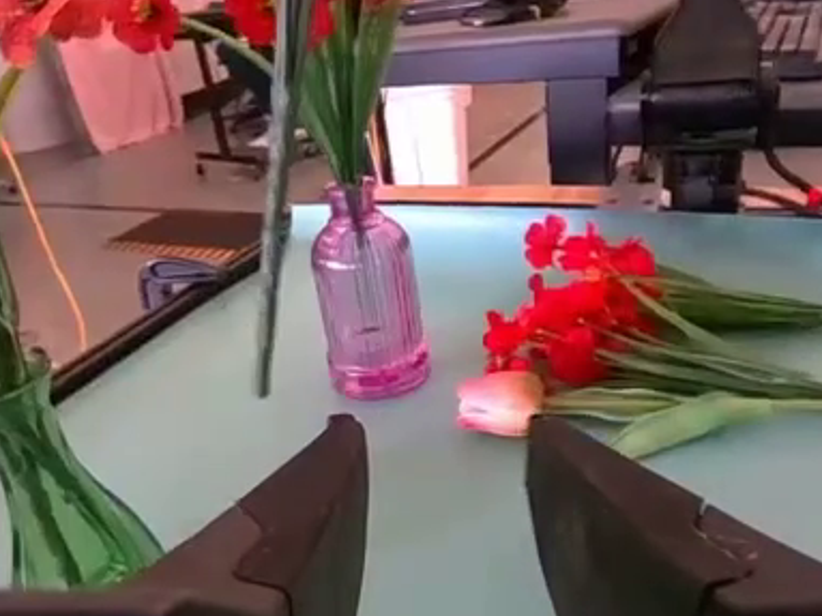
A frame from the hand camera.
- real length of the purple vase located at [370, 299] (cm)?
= 12.6
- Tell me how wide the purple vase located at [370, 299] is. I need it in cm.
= 5.8
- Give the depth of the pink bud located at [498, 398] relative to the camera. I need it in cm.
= 36.3
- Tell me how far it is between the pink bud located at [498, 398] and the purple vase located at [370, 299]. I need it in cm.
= 9.5
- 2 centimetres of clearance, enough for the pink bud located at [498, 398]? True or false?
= False
